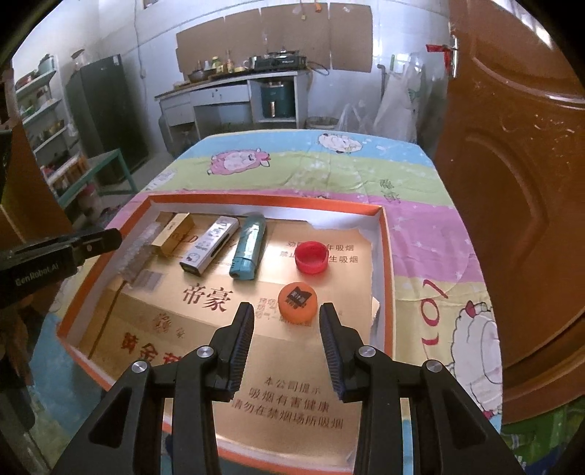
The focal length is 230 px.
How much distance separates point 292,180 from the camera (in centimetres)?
31.4

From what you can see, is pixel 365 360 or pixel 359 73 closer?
pixel 365 360

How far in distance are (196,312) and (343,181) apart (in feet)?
0.83

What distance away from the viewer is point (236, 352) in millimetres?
81

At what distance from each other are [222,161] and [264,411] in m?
0.40

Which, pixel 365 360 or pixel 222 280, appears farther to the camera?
pixel 222 280

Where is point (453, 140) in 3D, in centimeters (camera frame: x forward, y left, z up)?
(58.2, -59.6, 39.5)

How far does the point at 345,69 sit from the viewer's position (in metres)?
1.36

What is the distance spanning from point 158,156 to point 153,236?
8.926ft

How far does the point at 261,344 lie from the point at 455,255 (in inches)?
8.78

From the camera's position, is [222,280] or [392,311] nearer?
[392,311]

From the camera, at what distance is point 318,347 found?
0.504ft

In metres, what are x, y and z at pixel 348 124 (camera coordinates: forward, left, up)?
(1.021, -0.312, 0.656)

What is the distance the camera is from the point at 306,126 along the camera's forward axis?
1.54m

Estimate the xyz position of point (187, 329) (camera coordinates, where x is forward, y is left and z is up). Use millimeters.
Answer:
(168, 85, -67)

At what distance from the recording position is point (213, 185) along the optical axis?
327 millimetres

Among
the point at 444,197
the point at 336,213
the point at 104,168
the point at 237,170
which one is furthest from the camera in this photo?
the point at 104,168

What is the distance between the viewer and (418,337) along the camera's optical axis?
0.503 feet

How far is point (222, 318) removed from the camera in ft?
0.57

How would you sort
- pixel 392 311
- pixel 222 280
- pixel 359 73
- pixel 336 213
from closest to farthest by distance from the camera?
pixel 392 311
pixel 222 280
pixel 336 213
pixel 359 73

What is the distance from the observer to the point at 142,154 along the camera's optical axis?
2.19 meters

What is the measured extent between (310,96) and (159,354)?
6.449 ft

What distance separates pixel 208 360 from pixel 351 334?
60 mm
